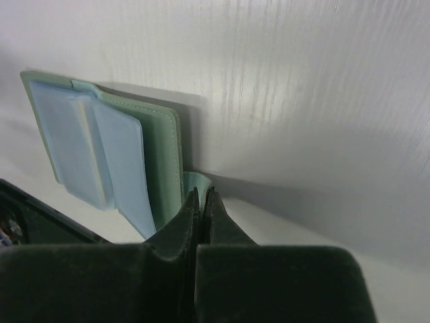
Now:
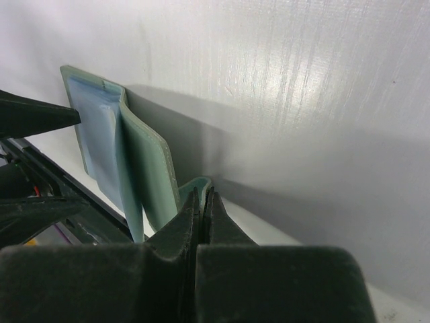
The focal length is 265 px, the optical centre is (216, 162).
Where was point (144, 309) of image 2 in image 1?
on the gripper
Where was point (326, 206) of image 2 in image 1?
[269, 191]
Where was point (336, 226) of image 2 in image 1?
[279, 206]
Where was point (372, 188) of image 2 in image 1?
[299, 171]
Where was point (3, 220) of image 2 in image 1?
out of view
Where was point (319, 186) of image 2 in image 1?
[262, 174]
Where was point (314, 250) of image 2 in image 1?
on the gripper
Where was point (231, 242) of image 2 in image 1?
on the gripper
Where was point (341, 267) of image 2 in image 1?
on the gripper
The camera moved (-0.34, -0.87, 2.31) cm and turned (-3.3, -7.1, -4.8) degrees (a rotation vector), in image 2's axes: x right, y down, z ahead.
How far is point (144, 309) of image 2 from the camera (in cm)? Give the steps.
Same point in image 1: it moves with the camera, so can't triangulate
Estimated depth ≈ 3.7 cm
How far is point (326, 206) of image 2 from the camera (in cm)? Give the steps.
Same point in image 1: (269, 191)
Lens distortion: small
Corrected for the turn = (269, 191) rotated by (3.3, 7.1, 4.8) degrees = (302, 182)
Parallax in x = 302 - 326 = -24 px
Pixels from centre = 302 - 216 = 86 px
Depth = (focal length × move right - pixels from centre × move ahead) / parallax = (265 × (-0.34) - 86 × 2.31) / (-24) = (-90.1 - 198.66) / (-24) = -288.76 / (-24) = 12.0 cm
